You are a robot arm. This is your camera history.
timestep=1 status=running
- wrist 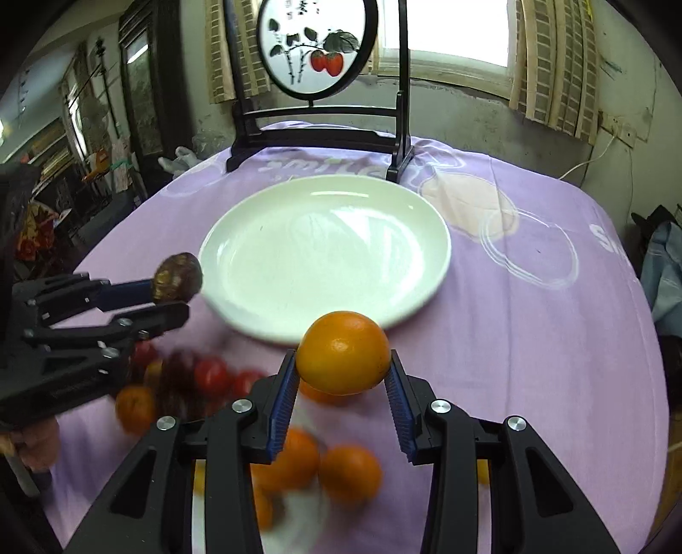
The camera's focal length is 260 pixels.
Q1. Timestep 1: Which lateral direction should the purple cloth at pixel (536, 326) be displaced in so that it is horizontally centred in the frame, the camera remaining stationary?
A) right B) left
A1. B

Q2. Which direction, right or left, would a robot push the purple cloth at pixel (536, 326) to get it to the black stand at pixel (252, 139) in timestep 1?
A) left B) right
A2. A

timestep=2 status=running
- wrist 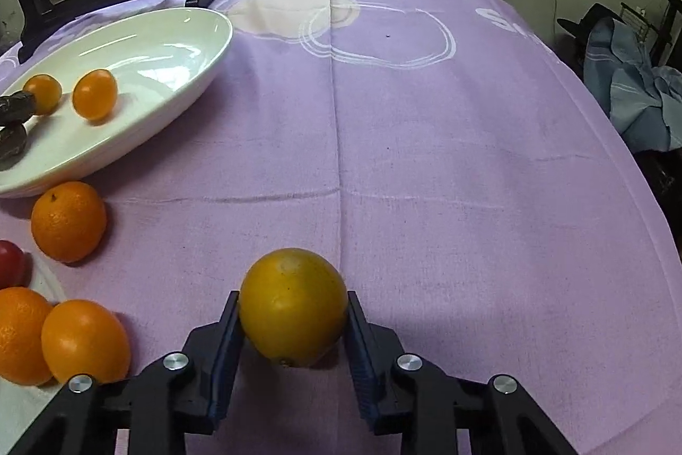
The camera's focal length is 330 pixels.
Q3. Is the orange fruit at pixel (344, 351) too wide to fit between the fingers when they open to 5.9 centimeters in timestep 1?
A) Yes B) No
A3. B

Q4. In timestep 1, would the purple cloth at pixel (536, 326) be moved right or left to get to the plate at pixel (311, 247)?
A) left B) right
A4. A

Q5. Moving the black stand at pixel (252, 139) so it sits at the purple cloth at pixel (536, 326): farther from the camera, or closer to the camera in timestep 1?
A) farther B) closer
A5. B

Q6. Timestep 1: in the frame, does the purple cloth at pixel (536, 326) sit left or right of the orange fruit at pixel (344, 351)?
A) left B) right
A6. B

